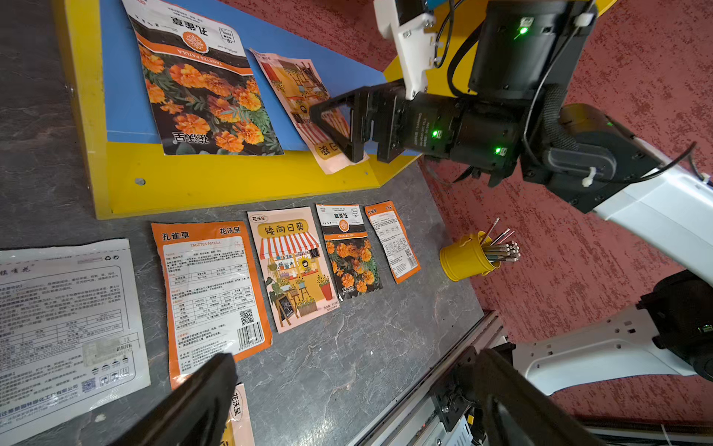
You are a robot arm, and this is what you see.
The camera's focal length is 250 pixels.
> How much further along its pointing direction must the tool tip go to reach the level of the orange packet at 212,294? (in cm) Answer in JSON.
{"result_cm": 17.5}
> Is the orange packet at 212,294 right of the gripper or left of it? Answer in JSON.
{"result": "left"}
